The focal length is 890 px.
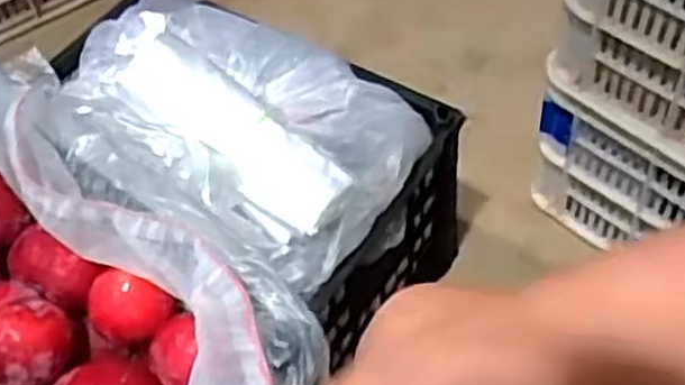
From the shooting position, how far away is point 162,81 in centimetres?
91.9

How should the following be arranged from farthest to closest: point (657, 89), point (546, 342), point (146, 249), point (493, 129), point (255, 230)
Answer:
point (493, 129)
point (657, 89)
point (255, 230)
point (146, 249)
point (546, 342)

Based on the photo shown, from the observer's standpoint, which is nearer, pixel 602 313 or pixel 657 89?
pixel 602 313

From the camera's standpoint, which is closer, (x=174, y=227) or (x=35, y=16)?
(x=174, y=227)

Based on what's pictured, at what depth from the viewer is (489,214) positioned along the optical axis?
3.662 ft

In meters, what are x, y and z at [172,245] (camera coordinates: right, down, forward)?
(-0.098, 0.030, 0.514)

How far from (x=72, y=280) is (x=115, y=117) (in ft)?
0.998

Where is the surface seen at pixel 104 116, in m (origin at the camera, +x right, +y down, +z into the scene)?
(-0.219, -0.070, 0.824)

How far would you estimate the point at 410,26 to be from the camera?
1314mm

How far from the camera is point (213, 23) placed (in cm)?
96.0

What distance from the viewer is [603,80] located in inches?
35.87

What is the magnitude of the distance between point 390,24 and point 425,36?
0.191ft

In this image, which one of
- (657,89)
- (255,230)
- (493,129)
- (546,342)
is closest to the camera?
(546,342)

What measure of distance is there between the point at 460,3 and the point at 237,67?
0.531 metres

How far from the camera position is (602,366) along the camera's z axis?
1.165 ft

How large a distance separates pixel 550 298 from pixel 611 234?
2.422 ft

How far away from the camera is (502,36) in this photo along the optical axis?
1.243m

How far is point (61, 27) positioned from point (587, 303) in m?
1.258

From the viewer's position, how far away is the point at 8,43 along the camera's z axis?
1406mm

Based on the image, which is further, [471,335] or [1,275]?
[1,275]

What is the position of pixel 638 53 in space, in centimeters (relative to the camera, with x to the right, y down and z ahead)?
(28.4, -13.4, 85.5)

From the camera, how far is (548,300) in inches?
14.34

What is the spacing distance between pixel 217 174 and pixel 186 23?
23.9 centimetres
